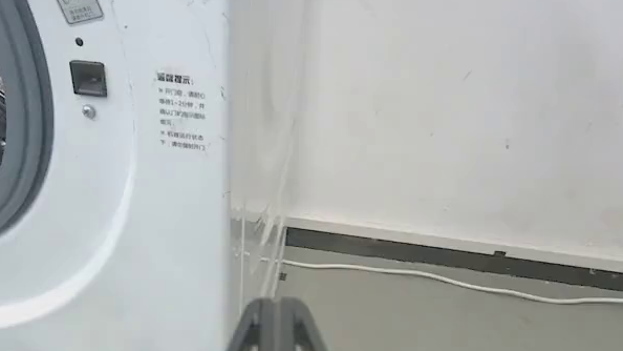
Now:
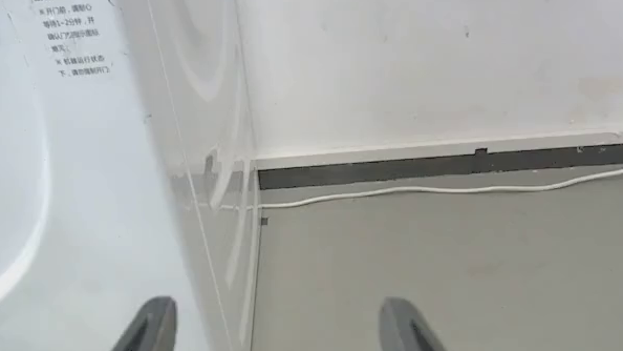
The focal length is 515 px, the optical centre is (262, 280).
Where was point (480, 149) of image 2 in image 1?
[499, 252]
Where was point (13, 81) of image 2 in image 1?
[114, 136]
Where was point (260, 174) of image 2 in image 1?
[288, 232]
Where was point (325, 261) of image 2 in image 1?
[335, 327]
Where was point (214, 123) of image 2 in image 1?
[267, 189]
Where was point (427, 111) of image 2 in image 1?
[457, 207]
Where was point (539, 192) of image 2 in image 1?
[548, 304]
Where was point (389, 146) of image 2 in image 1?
[415, 231]
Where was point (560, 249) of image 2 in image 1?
out of view
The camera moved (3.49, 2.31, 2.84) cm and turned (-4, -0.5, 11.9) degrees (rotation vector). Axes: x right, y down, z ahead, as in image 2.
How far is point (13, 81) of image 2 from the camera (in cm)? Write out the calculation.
In image 1: (114, 136)
Lens distortion: small
With the camera's turn undone = (114, 136) rotated by (4, 0.5, -11.9) degrees = (85, 131)
Disparity in x = 85 − 13 = 72 px
Pixels from centre = 85 − 262 = -177 px
Depth = (focal length × move right − pixels from centre × move ahead) ÷ disparity = (515 × 3.49 − (-177) × 2.84) ÷ 72 = (1797.35 − (-502.68)) ÷ 72 = 2300.03 ÷ 72 = 31.9 cm
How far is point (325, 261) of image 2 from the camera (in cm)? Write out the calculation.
In image 1: (335, 327)
Lens distortion: small
With the camera's turn undone = (335, 327) rotated by (4, 0.5, -11.9) degrees = (344, 275)
Disparity in x = 344 − 325 = 19 px
Pixels from centre = 344 − 262 = 82 px
Depth = (focal length × move right − pixels from centre × move ahead) ÷ disparity = (515 × 3.49 − 82 × 2.84) ÷ 19 = (1797.35 − 232.88) ÷ 19 = 1564.47 ÷ 19 = 82.3 cm
